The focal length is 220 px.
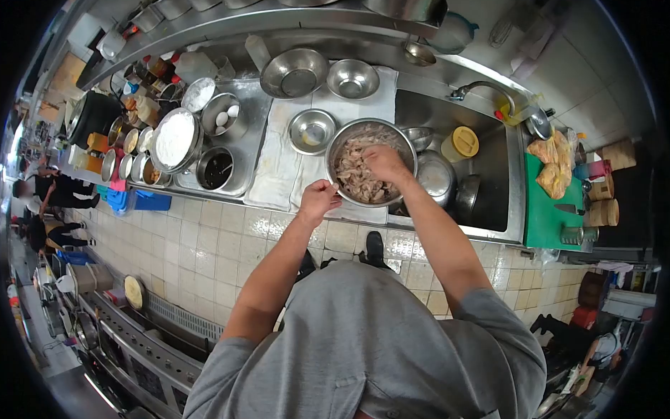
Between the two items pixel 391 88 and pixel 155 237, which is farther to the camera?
pixel 155 237

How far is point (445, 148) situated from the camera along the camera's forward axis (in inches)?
38.68

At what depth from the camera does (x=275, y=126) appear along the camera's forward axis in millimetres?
690

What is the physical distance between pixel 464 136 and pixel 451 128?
80 millimetres

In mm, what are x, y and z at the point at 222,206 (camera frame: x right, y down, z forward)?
(-917, -27, 1628)

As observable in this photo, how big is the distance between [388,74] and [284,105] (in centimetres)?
40.3

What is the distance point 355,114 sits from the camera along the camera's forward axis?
0.67m

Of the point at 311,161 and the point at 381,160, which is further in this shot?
the point at 311,161

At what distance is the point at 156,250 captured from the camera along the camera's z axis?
177.2 cm

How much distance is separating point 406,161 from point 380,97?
0.26 m

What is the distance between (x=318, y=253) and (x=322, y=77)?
3.935 feet

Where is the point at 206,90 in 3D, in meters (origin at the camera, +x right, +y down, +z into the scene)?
(-0.526, -0.486, 0.685)

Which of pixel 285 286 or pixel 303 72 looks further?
pixel 303 72

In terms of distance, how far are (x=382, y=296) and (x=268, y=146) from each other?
0.59 meters

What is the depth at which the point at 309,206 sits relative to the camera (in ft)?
1.66

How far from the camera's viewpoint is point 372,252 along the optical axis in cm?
151.0

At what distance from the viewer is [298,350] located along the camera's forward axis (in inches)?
8.81

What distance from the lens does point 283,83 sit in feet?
2.30

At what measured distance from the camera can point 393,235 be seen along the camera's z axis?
5.151ft

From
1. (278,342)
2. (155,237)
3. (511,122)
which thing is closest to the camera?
(278,342)

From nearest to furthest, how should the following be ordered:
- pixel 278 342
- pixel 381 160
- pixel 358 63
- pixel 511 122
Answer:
pixel 278 342
pixel 381 160
pixel 358 63
pixel 511 122

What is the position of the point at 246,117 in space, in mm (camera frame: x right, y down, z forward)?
(-325, -337, 707)

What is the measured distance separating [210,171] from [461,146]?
1034mm
